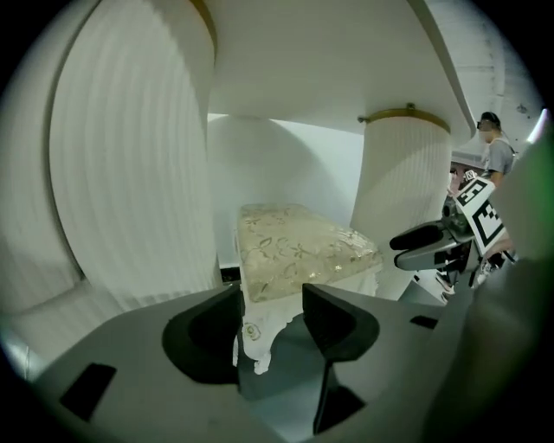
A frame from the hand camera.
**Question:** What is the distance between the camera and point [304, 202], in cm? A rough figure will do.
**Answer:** Estimated at 63 cm.

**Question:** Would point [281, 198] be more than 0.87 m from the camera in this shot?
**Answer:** Nope.

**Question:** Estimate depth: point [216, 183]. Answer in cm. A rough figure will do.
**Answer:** Close to 47 cm.

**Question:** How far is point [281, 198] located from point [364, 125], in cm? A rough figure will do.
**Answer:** They're about 44 cm apart.

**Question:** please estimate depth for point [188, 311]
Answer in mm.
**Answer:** Close to 47 mm.

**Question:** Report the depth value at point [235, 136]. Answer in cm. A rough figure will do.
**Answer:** Depth: 42 cm.

